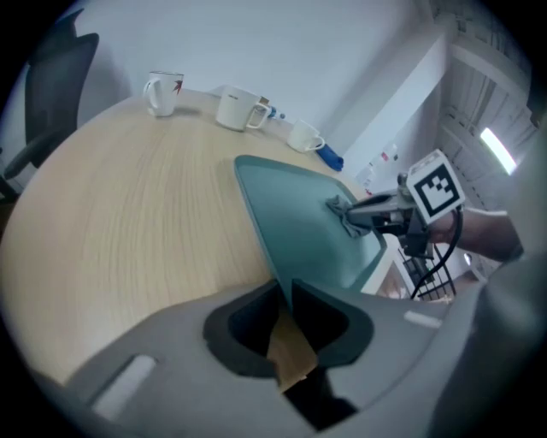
[request] How far away does the cloth seen at <340, 206> sit from the point where this was shot? Report lengths in cm.
[reply] About 23.2 centimetres.
[request] how far away is the point at <278, 163> from the camera in this shot
Report lengths in cm.
[reply] About 23.8 centimetres.
[request] Any idea how far the cloth seen at <340, 206> is from the point at <191, 117>? Report lengths in cm.
[reply] About 40.0 centimetres.
[request] Would you say the point at <200, 150> lies more than 30 centimetres from where the camera is? Write 1 for yes and 0 for no.
[reply] 0
